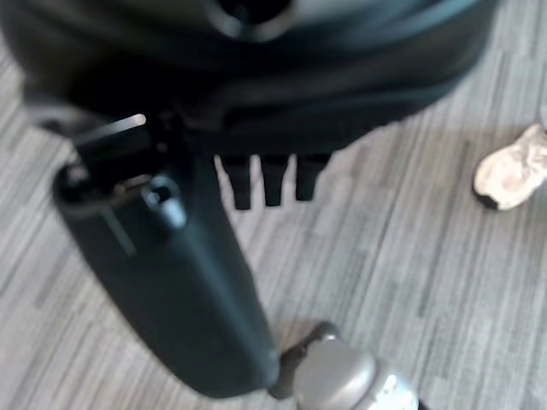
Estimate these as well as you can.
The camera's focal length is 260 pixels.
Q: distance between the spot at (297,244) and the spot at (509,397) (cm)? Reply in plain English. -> From the spot at (297,244) to the spot at (509,397) it is 52.4 centimeters.
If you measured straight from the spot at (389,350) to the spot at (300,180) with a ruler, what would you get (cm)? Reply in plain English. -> A string stretched from the spot at (389,350) to the spot at (300,180) would measure 58.2 centimeters.
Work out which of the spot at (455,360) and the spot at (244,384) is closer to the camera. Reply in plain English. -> For the spot at (455,360) versus the spot at (244,384), closer to the camera is the spot at (244,384).
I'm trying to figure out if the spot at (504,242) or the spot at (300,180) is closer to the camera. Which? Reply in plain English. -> Between the spot at (504,242) and the spot at (300,180), the lens is nearest to the spot at (300,180).
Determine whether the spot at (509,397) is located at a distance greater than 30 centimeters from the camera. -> yes
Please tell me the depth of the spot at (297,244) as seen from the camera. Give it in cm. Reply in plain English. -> Relative to the camera, the spot at (297,244) sits at a depth of 61.8 centimeters.
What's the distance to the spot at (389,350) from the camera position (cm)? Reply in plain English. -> The picture puts the spot at (389,350) at a depth of 54.7 centimeters.
